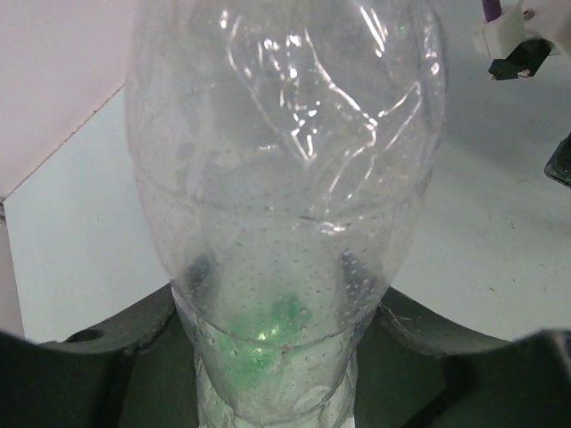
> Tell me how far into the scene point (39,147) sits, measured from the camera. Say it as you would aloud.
Sixty centimetres.
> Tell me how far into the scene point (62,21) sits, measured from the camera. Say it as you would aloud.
Forty-nine centimetres.
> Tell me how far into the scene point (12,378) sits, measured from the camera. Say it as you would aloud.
Four centimetres.
